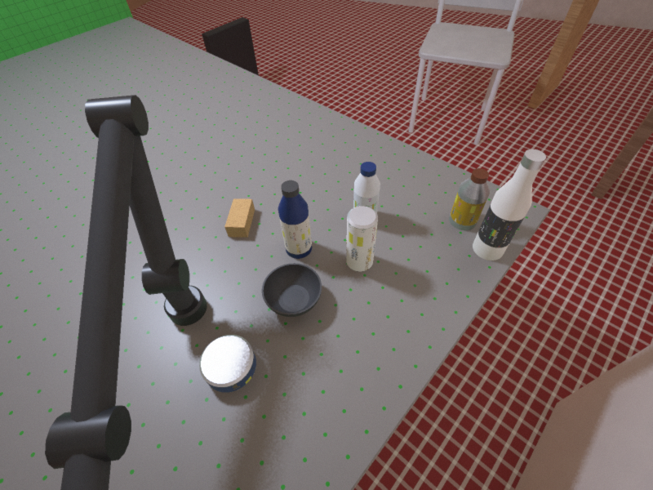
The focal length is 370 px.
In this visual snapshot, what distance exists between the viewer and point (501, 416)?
3.928 feet

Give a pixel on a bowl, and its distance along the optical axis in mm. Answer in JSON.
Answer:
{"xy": [291, 289], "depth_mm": 688}

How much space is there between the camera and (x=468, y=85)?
250.7 centimetres

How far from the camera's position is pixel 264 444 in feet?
1.737

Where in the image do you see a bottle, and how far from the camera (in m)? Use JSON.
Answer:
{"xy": [508, 208], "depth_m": 0.615}

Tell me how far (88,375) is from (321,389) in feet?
1.063

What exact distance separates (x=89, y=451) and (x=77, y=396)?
0.177 ft

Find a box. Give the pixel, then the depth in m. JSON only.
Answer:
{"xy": [240, 218], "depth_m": 0.767}

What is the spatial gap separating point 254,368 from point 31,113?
1.119 metres

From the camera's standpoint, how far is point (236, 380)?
21.85 inches

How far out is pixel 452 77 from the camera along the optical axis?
258.4cm

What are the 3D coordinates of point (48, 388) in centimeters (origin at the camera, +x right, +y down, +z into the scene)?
(-44.9, 23.2, 59.0)

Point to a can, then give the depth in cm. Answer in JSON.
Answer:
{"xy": [361, 238], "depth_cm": 62.9}

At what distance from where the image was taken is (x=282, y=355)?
0.612m

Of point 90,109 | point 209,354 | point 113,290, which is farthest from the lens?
point 209,354

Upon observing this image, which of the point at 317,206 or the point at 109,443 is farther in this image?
the point at 317,206

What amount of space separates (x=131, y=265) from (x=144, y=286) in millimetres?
216

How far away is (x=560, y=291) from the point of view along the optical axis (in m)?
1.481

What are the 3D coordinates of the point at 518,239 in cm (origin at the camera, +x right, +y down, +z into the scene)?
(39.5, -1.1, 75.0)

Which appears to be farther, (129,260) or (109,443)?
(129,260)

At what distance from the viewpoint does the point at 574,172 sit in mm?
1921
